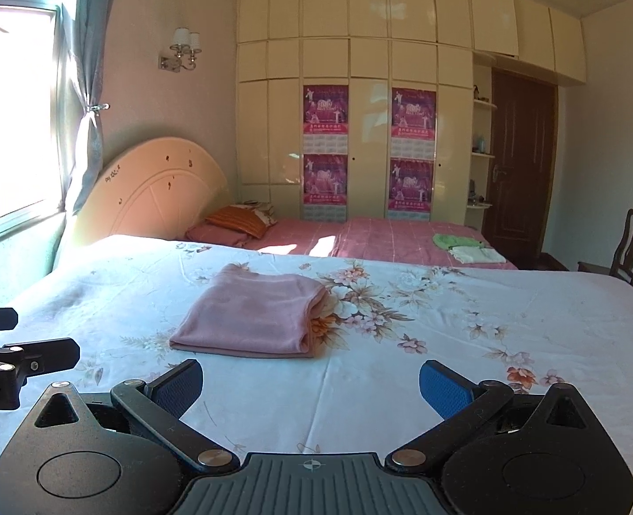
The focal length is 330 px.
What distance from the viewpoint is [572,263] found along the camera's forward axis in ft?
8.62

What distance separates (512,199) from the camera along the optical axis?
3010mm

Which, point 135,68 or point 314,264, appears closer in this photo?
point 314,264

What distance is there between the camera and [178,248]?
3.068 ft

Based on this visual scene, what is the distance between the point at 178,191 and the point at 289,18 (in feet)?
5.99

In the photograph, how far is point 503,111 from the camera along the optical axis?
272.5 centimetres

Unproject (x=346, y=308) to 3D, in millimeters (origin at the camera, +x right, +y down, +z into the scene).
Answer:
(60, 101, 656)

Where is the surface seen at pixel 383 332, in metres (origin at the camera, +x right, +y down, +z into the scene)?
(0.119, 0.132, 0.570)

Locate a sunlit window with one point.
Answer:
(8, 110)

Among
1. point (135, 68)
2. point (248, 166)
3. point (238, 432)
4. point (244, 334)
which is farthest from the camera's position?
point (248, 166)

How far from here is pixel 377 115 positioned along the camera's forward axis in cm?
256.2

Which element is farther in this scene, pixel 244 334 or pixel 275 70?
pixel 275 70

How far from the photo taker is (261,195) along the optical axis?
115.19 inches

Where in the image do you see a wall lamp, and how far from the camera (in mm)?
(182,48), 1509 mm

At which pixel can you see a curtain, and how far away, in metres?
(87,110), 1.012 metres

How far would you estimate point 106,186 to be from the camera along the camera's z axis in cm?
121.7

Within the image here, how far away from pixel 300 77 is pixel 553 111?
264.9cm

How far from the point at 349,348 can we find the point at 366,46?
266.7cm

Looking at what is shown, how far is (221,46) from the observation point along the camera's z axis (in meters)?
2.20

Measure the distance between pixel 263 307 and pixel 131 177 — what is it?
1222mm
